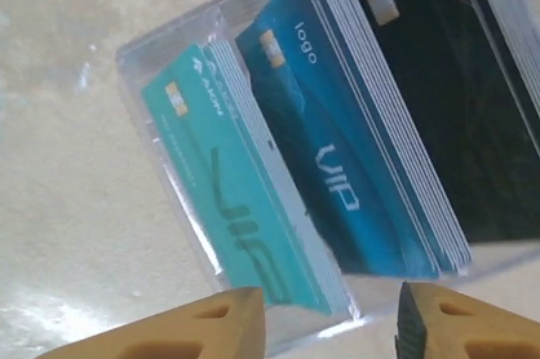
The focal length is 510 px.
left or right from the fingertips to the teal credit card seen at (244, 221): Left.
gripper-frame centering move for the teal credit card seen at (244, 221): Left 0.029 meters, down 0.028 meters.
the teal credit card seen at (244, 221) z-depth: 0.162 meters.
